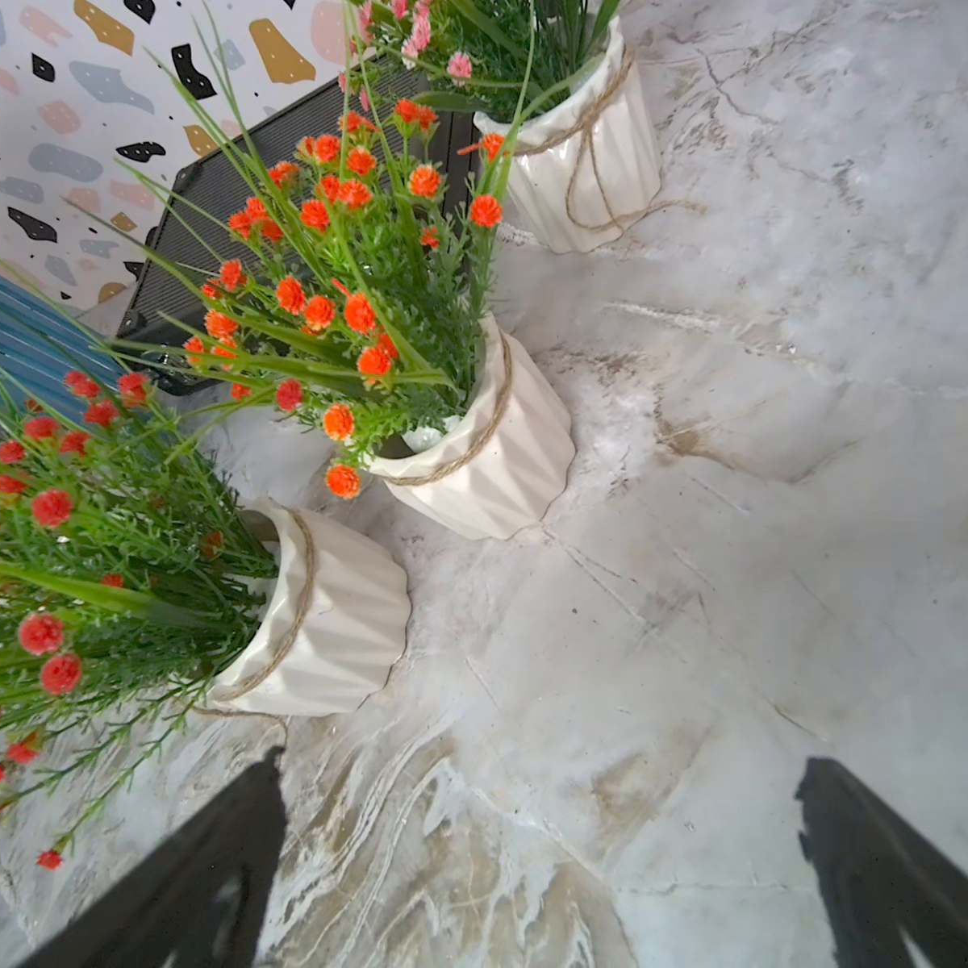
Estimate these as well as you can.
Give the vertical distance between the gripper's pointing direction and the neighbour pot at <585, 152> in the hand-mounted camera view. In mm, please. Answer: up by 104 mm
Camera view: the neighbour pot at <585, 152> left or right of the gripper? Answer: right
